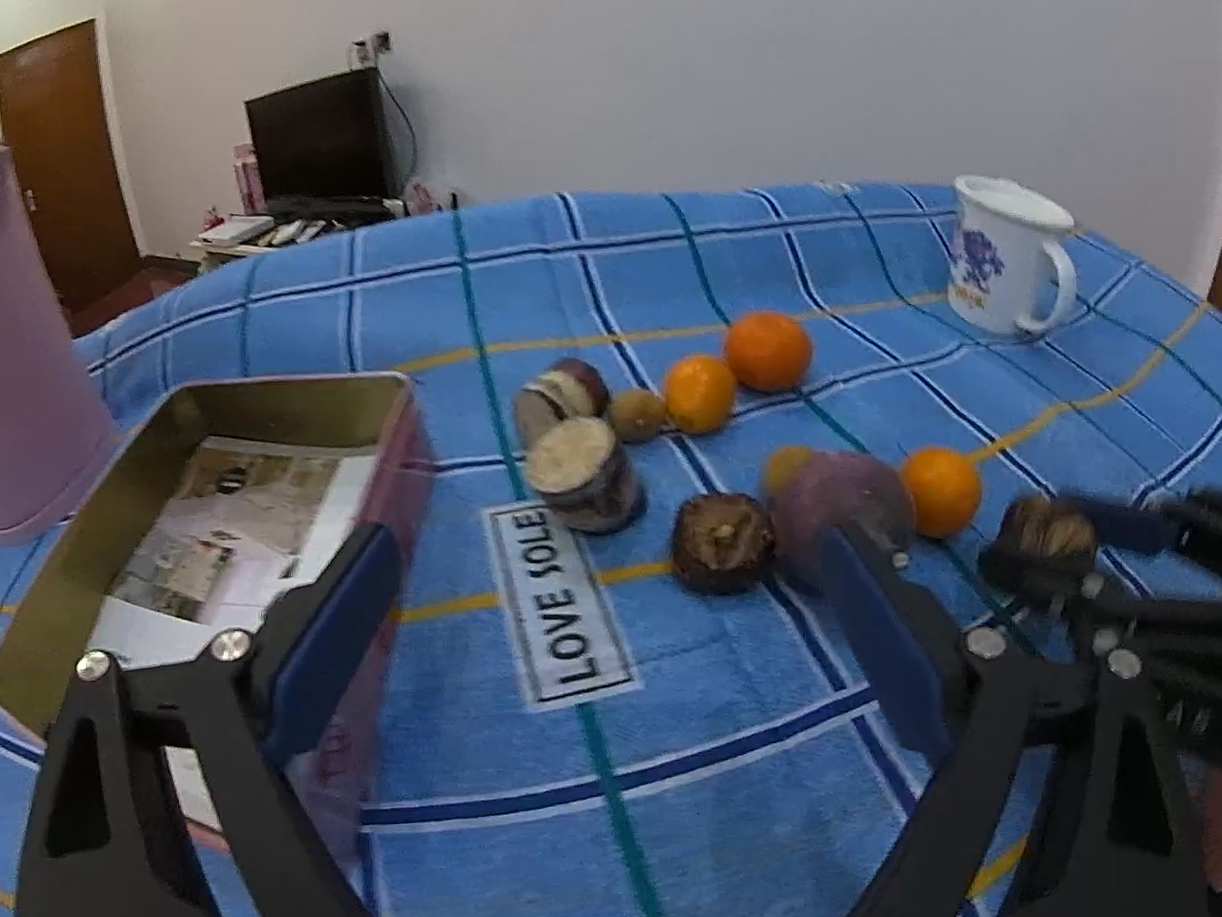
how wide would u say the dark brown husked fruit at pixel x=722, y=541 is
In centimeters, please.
around 3.6 centimeters
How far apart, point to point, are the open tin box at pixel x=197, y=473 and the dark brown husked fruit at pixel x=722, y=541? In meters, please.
around 0.263 meters
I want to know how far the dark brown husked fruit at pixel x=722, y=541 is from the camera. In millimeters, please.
around 183 millimeters
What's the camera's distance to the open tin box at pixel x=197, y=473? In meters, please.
around 0.234 meters
